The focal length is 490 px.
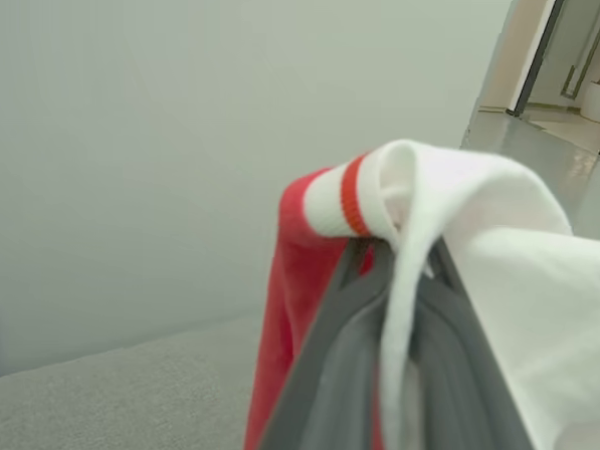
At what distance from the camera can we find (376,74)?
905 mm

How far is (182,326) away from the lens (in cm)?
96.4

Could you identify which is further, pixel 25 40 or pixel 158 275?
pixel 158 275

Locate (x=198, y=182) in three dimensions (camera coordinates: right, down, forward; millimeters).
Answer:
(-159, -70, 817)

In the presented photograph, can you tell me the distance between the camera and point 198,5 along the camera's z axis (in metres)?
0.667

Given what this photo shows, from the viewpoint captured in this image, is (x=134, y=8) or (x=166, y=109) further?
(x=166, y=109)

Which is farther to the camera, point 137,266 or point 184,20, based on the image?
point 137,266

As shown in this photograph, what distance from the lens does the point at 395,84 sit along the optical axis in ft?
3.104

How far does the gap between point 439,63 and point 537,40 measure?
3839 mm

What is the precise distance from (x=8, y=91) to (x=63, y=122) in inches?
2.71

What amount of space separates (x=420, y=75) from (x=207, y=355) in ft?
2.319

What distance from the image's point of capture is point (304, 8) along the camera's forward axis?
751 millimetres

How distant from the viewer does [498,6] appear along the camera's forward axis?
39.08 inches

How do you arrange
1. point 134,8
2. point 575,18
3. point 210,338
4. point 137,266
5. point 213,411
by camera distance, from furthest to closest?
point 575,18 > point 137,266 > point 134,8 > point 210,338 > point 213,411

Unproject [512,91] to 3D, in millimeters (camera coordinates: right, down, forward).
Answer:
(1985, -1252, 4298)

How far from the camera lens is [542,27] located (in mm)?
4003

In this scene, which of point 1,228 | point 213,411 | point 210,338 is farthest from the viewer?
point 1,228

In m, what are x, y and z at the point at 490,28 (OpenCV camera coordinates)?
(0.423, -0.439, 1.014)

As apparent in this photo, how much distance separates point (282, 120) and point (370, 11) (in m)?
0.243

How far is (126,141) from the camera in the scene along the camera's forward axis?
716 millimetres

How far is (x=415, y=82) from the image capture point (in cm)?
97.6

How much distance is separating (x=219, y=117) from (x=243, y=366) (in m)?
0.404

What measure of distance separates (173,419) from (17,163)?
0.400 m
